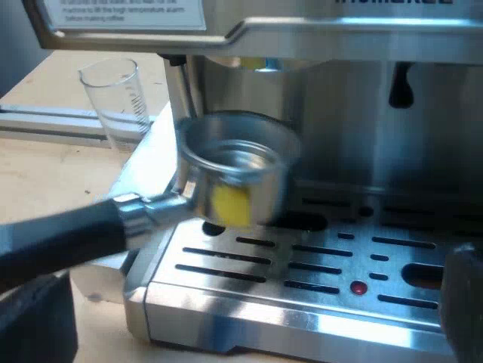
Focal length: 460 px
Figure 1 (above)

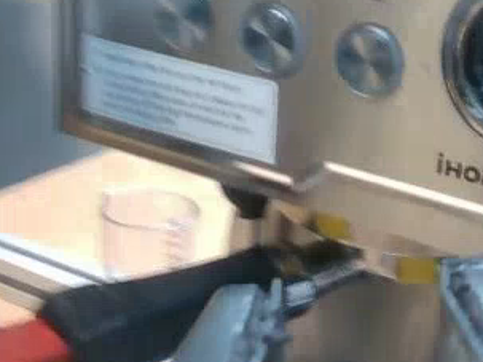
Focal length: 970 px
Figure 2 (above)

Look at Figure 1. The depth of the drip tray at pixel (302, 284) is 30.9 centimetres.
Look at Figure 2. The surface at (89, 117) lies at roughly 31.5 centimetres from the camera.
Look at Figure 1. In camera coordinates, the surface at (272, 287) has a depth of 30.8 centimetres.
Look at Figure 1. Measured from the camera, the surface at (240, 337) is 31.0 centimetres away.
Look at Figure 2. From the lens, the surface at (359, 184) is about 26.9 centimetres away.
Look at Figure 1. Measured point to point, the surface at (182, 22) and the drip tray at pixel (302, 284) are 19.1 centimetres apart.
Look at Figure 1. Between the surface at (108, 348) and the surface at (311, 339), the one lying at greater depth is the surface at (108, 348).
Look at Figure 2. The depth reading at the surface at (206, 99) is 28.9 centimetres.
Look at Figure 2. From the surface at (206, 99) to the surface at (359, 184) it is 5.4 centimetres.
